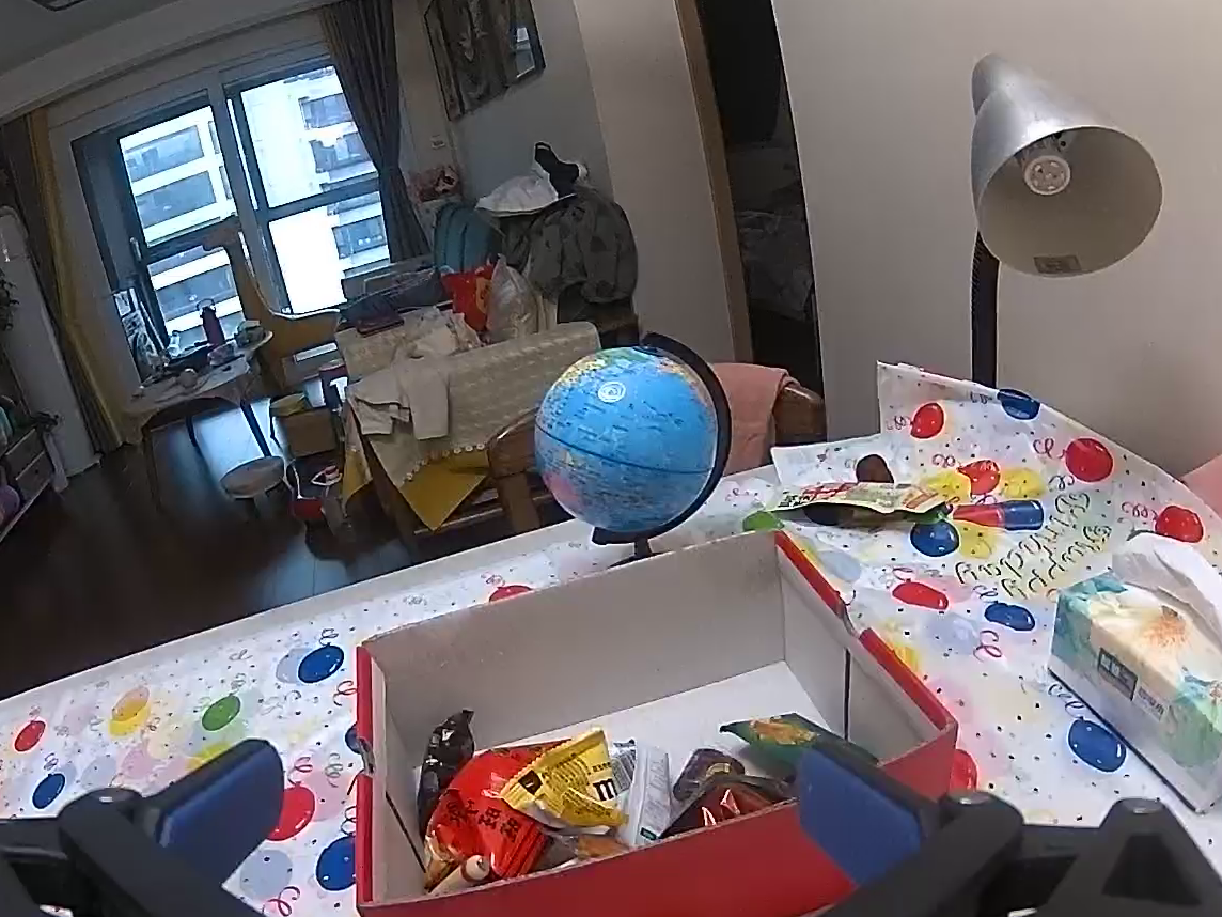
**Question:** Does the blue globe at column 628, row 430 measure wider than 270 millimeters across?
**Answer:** No

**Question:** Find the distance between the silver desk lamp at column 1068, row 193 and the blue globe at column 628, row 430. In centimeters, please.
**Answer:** ~36.9 centimeters

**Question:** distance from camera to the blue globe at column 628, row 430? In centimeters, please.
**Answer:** ~54.6 centimeters

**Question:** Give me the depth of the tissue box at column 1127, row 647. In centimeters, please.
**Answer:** ~38.1 centimeters

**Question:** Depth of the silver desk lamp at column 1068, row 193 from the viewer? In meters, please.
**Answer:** ~0.421 meters

